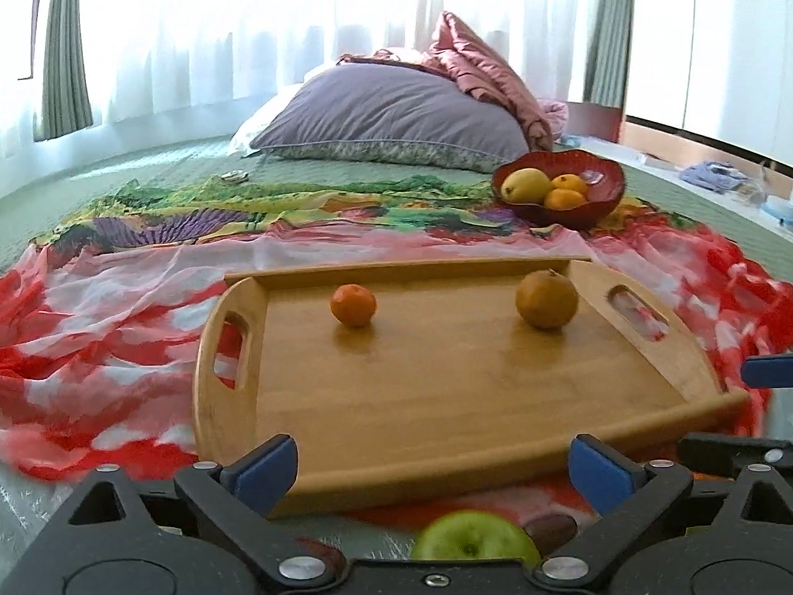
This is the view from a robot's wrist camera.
Towing the green apple at <475, 537> and the small orange tangerine at <353, 304> away from the lens together, is the small orange tangerine at <353, 304> the trailing one? -> no
To swap the small orange tangerine at <353, 304> and the green apple at <475, 537>, which way should someone at the camera slide the small orange tangerine at <353, 304>, right or left? -> right
When the wrist drifts right in the image from above the green apple at <475, 537>, is it going toward or away from the small orange tangerine at <353, 304>? -> away from
If the larger brownish-orange round fruit at <545, 300> and the green apple at <475, 537> swapped places, would the larger brownish-orange round fruit at <545, 300> end up closer to the camera than it is now? -> yes
Moving the larger brownish-orange round fruit at <545, 300> away from the photo's centre by pushing: which side is the pusher on, right or left? -> left
